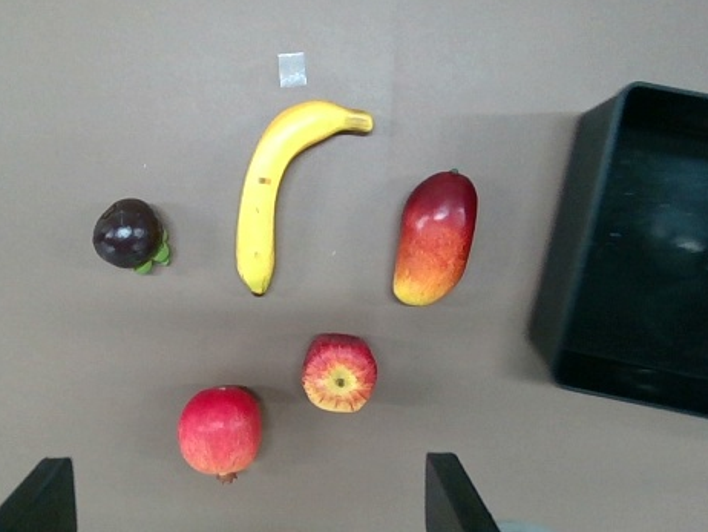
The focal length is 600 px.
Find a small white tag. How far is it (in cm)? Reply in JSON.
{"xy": [290, 69], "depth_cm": 53.8}
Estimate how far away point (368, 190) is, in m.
0.548
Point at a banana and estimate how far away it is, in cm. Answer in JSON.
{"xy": [264, 184], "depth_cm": 51.5}
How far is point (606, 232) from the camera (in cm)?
54.0
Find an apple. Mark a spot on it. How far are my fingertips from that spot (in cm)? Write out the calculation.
Where the fingertips would meet: at (254, 468), depth ~ 16.4 cm
Apple: at (337, 371), depth ~ 50.7 cm
Ahead = object depth - fingertip depth = 50.7 - 16.4 = 34.3 cm
Right of the fingertips ~ 5.0 cm
Down from the fingertips ~ 4.6 cm
Distance = sqrt(ahead**2 + right**2 + down**2) = sqrt(34.3**2 + 5.0**2 + 4.6**2) = 35.0 cm
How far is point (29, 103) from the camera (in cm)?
55.2
